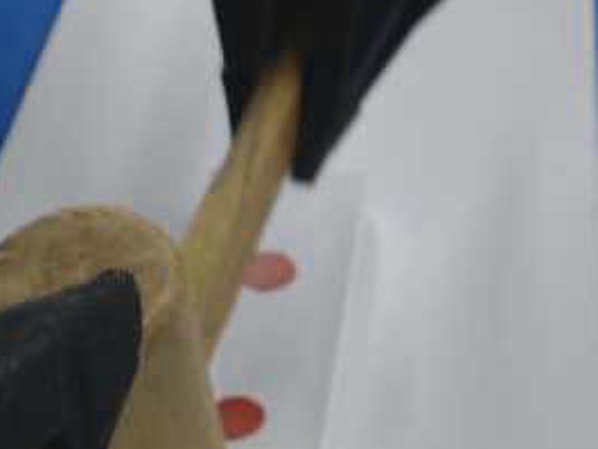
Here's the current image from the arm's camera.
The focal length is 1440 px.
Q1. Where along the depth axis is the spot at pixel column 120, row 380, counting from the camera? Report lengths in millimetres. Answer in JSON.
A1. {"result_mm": 162}

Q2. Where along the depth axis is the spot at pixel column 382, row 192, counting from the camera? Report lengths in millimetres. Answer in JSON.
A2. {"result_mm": 507}

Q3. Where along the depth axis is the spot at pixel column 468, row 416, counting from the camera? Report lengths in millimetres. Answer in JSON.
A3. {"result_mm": 431}

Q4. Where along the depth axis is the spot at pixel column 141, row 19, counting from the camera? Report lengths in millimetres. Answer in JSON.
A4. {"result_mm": 593}

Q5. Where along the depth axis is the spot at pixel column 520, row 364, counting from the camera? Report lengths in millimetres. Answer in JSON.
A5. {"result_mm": 445}

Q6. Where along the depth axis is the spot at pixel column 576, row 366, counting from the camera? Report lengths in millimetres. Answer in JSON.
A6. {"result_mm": 443}

